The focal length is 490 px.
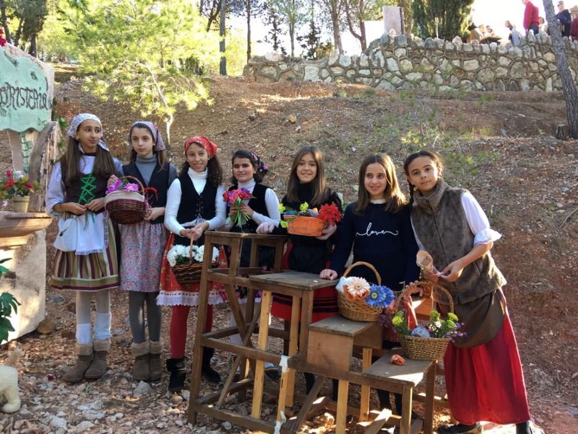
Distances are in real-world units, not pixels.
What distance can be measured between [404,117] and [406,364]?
245 inches

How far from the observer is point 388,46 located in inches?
464

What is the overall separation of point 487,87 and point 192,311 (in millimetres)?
9641

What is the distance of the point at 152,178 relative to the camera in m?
3.51

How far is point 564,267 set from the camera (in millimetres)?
4789

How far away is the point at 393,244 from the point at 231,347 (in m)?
1.15

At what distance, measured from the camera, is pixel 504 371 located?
2.78 meters

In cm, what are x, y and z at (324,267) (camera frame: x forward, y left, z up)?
(329, -24, -34)

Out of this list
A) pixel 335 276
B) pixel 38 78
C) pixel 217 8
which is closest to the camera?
pixel 335 276

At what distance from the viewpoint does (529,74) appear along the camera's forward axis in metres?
11.9

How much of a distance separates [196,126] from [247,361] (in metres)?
5.66

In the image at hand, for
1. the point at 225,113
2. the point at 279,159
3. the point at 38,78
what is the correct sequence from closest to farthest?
the point at 38,78 → the point at 279,159 → the point at 225,113

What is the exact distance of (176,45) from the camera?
7473 millimetres

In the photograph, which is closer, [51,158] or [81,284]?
[81,284]

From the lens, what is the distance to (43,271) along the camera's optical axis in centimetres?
434

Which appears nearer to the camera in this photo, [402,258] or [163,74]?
[402,258]

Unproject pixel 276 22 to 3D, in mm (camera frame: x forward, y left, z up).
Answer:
(18562, 469, 7357)

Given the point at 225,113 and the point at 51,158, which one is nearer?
the point at 51,158

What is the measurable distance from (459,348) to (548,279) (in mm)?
2335

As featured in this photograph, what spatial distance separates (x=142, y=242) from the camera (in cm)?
343

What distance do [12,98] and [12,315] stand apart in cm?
174

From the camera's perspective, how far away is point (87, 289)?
11.1 feet

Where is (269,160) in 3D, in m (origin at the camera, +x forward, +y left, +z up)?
(6.82, 0.28, 0.79)
